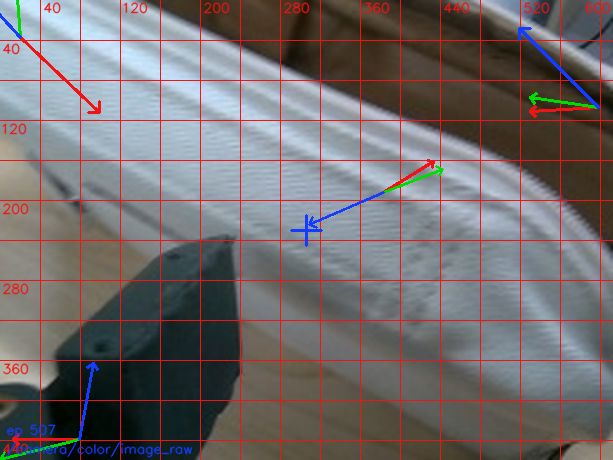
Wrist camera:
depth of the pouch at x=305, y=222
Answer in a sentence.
The pouch at x=305, y=222 lies at roughly 10.8cm from the camera.
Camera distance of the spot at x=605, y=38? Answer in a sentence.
The distance from the camera to the spot at x=605, y=38 comes out to 154.2cm.
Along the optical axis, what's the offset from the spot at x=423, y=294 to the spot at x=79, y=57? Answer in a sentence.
Behind the spot at x=423, y=294, at a greater camera distance, sits the spot at x=79, y=57, by 2.5cm.
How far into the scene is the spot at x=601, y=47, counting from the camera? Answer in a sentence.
The z-distance from the camera to the spot at x=601, y=47 is 151.8cm.
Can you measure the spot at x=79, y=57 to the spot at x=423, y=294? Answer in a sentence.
The vector from the spot at x=79, y=57 to the spot at x=423, y=294 has a length of 8.4cm.
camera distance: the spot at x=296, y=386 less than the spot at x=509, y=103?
no
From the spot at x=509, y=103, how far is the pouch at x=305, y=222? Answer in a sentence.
The Euclidean distance from the spot at x=509, y=103 to the pouch at x=305, y=222 measures 7.8cm.
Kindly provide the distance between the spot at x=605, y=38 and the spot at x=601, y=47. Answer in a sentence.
The Euclidean distance from the spot at x=605, y=38 to the spot at x=601, y=47 measures 5.0cm.
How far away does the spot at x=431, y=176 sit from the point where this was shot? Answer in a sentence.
In camera coordinates, the spot at x=431, y=176 has a depth of 9.9cm.
